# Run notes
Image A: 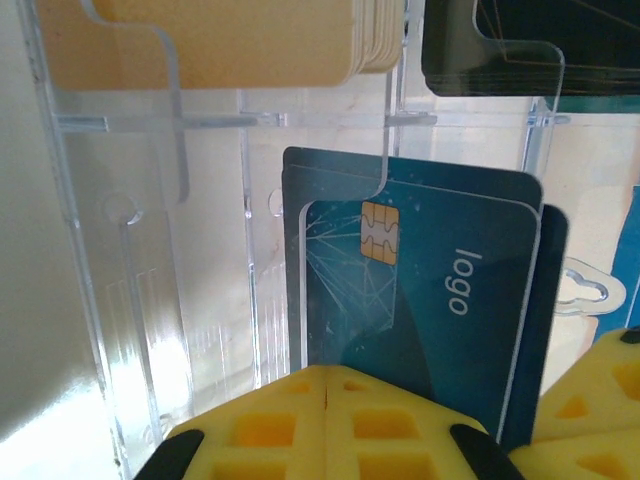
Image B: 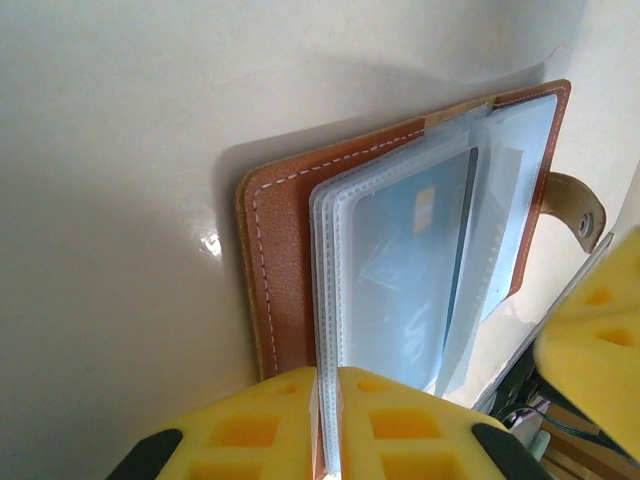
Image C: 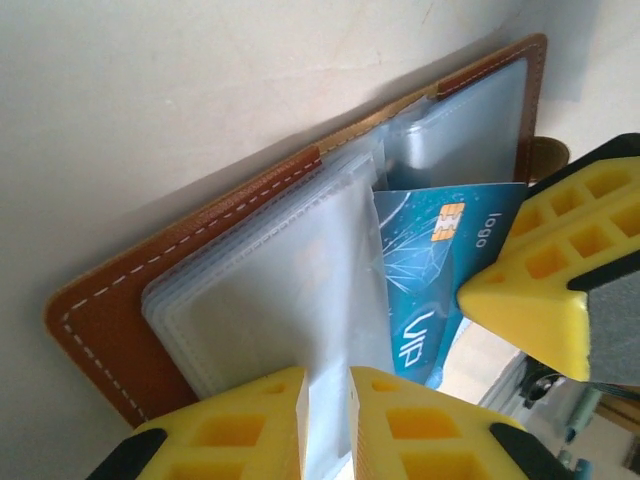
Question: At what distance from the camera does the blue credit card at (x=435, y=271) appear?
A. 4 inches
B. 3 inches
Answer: A

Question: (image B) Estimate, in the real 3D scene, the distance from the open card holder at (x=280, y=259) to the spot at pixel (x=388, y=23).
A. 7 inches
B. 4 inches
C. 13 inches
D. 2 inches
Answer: D

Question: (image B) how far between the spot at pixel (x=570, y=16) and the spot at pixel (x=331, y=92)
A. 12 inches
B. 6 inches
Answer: B

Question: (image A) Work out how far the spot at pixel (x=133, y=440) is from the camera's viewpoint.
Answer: 4 inches

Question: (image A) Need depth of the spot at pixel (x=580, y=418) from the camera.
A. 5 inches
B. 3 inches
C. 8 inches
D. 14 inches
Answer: B

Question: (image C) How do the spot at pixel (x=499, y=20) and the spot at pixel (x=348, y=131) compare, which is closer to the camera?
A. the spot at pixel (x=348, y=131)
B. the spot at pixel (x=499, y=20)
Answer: A

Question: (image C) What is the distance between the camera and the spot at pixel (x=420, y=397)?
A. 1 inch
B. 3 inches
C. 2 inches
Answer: B

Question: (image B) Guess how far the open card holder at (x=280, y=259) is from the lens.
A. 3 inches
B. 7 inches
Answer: A

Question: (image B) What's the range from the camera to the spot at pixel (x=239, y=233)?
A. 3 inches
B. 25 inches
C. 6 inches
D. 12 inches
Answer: A

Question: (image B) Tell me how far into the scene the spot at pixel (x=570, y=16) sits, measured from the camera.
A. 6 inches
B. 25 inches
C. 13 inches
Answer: A

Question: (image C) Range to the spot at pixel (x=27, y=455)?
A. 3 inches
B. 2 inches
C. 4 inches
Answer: A

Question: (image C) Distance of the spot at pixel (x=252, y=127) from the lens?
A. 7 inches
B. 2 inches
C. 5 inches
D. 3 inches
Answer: D

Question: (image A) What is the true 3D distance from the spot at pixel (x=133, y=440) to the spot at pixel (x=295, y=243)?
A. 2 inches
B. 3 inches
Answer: B

